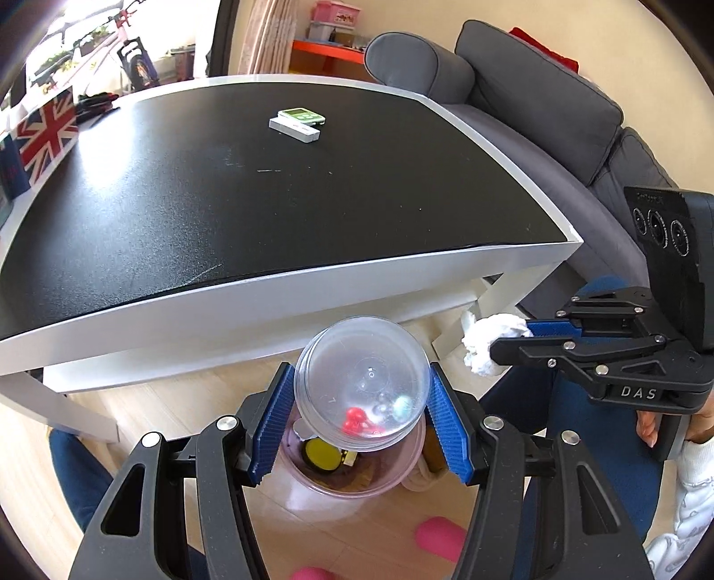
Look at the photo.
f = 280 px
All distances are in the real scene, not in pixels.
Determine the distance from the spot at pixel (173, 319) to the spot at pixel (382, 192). About 18 centimetres.
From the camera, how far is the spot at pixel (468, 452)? About 7 centimetres.
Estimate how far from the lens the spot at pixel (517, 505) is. About 4 centimetres.
